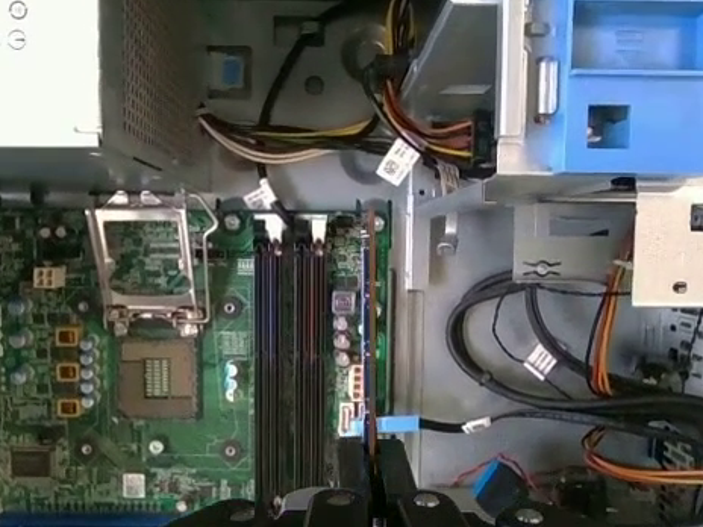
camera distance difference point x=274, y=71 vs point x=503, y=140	150 mm
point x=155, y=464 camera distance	303 mm
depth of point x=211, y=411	304 mm
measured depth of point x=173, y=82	239 mm
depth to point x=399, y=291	316 mm
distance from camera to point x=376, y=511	136 mm
